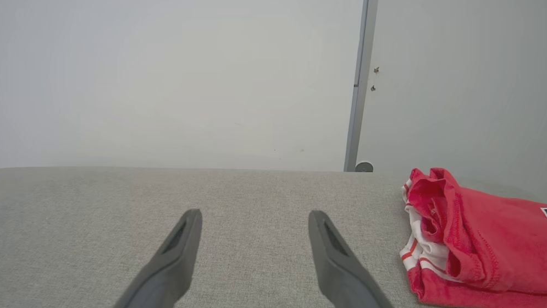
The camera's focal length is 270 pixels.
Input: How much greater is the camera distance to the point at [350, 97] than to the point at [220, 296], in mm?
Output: 347
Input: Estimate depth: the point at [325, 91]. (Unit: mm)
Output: 569
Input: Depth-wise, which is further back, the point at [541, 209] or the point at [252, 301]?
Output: point at [541, 209]
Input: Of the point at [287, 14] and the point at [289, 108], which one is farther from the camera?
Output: point at [289, 108]
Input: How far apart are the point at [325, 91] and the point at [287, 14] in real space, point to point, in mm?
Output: 161
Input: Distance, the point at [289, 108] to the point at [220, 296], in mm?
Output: 427
